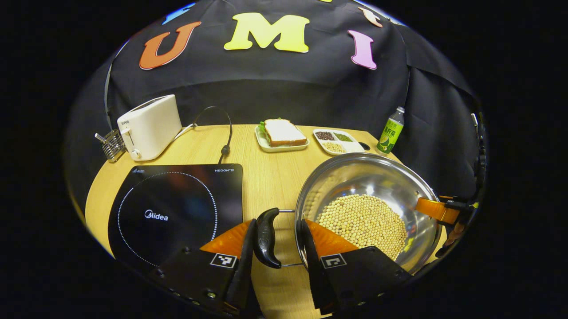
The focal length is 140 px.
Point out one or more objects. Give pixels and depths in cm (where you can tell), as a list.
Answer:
- divided dish [339,141]: 43.7 cm
- wire holder [108,144]
- black induction cooktop [173,208]: 15.1 cm
- white toaster [148,126]
- steel pot [372,177]: 23.1 cm
- round wooden table [266,177]: 29.1 cm

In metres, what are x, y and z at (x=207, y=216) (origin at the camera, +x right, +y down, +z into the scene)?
(-0.099, 0.082, 0.156)

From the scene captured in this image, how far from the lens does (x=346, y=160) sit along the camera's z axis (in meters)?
0.216

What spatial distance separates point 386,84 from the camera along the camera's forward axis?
0.517 metres

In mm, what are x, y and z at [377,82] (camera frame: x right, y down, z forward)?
(507, -489, 515)

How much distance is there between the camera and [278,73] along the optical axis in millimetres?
479

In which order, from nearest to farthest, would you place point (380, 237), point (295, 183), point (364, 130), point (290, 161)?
point (380, 237)
point (295, 183)
point (290, 161)
point (364, 130)

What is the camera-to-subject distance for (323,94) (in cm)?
54.9

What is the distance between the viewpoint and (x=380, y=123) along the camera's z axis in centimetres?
66.2

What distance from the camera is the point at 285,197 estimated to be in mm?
256

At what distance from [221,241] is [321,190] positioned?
0.160m

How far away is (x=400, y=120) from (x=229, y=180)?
1.753ft

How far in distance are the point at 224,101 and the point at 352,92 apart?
0.597 meters

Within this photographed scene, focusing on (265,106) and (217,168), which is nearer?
(217,168)

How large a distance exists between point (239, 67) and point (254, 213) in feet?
1.933

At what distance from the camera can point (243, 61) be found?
16.50 inches

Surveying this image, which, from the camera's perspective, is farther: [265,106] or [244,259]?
[265,106]

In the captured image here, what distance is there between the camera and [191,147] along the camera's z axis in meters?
0.350
